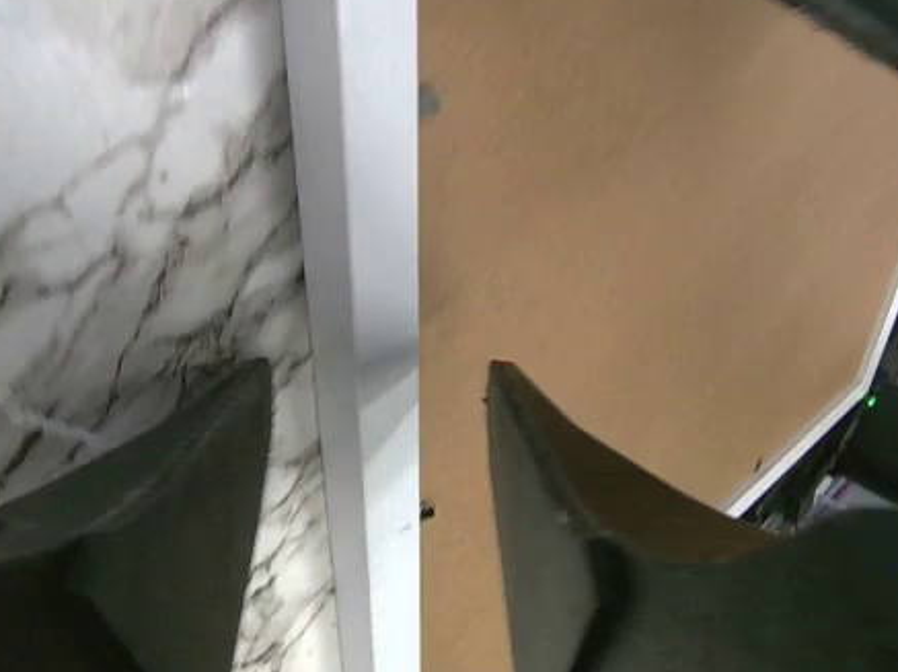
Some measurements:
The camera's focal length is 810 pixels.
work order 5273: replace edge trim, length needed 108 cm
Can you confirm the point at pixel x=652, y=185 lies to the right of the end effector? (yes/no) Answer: Yes
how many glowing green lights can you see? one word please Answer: one
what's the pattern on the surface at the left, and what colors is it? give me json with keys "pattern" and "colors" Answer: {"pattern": "marble veining", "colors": ["white", "dark gray"]}
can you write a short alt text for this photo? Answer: A gripper's two dark fingers reach over a white edge between a marbled surface and a plain brown board.
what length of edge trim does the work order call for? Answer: The work order calls for 108 cm of edge trim.
